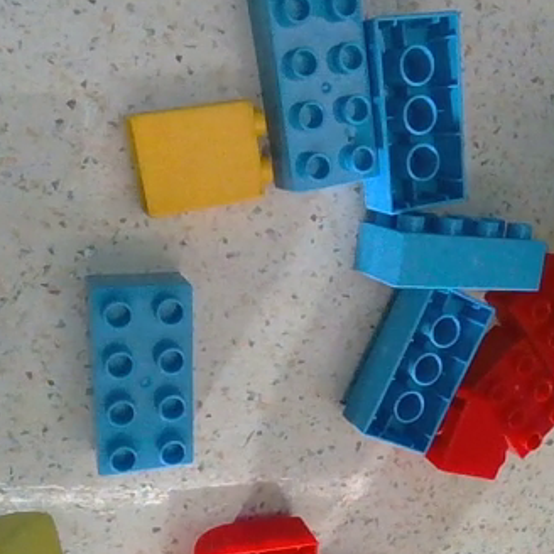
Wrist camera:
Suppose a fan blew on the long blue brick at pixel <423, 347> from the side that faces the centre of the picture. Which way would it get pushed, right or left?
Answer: right
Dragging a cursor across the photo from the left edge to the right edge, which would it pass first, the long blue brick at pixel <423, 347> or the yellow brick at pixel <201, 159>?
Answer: the yellow brick
